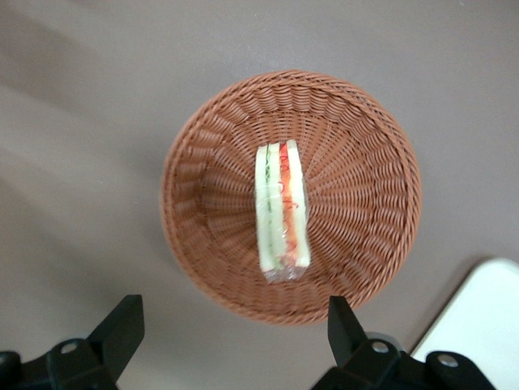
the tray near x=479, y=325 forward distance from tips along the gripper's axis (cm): 23.9
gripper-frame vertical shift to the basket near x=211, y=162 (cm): up: 5.8
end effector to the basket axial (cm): 23.9
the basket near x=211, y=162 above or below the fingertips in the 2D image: above
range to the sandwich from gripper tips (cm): 15.4
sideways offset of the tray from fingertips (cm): right: 31.2
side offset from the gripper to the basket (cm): left: 4.9
